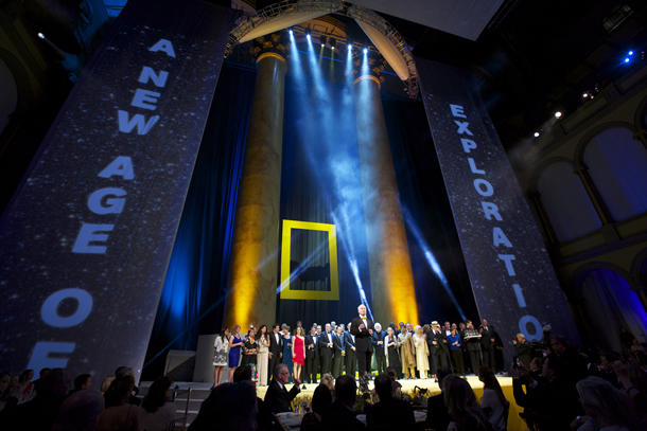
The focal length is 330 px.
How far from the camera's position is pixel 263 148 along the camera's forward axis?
31.6 feet

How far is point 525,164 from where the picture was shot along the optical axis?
1352 cm

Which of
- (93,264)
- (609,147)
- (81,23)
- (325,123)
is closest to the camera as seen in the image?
(93,264)

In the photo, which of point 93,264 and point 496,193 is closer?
point 93,264

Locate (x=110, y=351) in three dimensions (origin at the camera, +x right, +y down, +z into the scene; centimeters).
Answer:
(-255, 162, 390)

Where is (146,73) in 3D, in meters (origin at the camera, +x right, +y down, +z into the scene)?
(-3.21, -2.58, 5.92)

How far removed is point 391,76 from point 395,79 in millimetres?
284

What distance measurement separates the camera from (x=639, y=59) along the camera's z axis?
9.76 meters

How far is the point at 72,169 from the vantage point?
15.1 ft

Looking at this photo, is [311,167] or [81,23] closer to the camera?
[81,23]

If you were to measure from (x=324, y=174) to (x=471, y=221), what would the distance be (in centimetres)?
706

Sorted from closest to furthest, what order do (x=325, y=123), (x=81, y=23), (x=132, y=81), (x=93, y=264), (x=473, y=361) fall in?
(x=93, y=264), (x=132, y=81), (x=473, y=361), (x=81, y=23), (x=325, y=123)

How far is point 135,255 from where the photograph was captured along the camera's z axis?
4438 millimetres

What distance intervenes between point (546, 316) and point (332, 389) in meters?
5.42

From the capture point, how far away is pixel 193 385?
604 centimetres

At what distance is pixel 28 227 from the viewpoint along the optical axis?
4098 millimetres

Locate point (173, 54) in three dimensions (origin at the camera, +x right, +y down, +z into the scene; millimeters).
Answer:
(-2957, -3177, 6422)

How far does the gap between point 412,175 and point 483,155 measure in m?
6.41

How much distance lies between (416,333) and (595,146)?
9.47 meters

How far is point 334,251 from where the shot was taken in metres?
11.4

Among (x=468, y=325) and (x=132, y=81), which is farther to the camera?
(x=468, y=325)

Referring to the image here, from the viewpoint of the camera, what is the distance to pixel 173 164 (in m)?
5.30

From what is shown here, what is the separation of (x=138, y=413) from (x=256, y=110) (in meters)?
9.58
